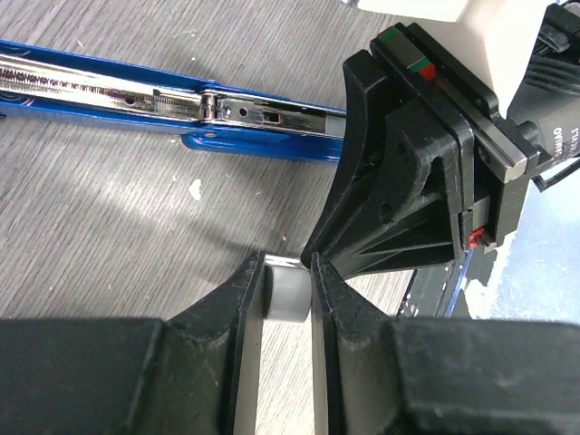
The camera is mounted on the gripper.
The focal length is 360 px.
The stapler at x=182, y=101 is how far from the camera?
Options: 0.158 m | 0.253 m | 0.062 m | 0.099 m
0.158 m
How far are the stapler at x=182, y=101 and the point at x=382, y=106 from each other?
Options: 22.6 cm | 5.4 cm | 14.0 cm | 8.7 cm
8.7 cm
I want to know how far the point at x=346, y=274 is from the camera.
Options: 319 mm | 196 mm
196 mm
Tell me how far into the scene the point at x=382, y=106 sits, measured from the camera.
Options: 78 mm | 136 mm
136 mm
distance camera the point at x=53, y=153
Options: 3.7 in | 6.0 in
6.0 in
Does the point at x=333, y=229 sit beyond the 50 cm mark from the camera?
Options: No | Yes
No
